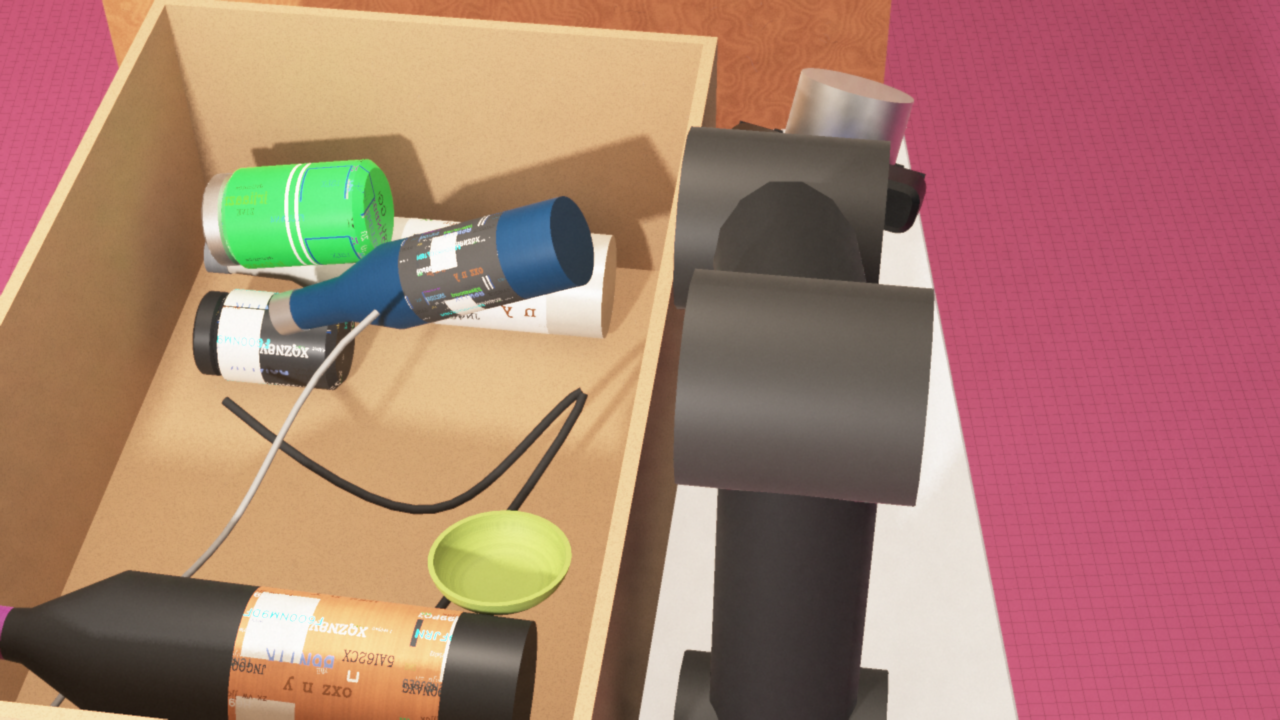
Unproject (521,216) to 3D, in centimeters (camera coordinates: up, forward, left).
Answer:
(9.2, 129.5, 7.6)

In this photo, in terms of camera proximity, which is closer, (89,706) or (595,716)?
(595,716)

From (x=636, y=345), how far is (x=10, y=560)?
475mm

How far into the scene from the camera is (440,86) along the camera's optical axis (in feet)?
4.72

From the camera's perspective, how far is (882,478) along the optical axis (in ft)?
3.03

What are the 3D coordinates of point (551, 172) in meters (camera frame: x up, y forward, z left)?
(0.138, 1.481, 0.065)

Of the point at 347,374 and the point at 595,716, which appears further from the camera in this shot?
the point at 347,374

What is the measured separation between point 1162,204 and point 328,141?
1.35m

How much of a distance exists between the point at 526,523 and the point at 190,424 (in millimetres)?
363

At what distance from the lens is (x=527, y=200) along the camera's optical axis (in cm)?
150.4

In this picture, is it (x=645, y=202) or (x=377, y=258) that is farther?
(x=645, y=202)

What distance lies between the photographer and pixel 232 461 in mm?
1407

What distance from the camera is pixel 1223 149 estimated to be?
2584 mm

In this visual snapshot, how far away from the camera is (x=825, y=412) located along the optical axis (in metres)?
0.91

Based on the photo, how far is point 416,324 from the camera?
134.9 cm

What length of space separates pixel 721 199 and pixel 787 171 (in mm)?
40

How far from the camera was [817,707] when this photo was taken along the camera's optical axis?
104.5 cm
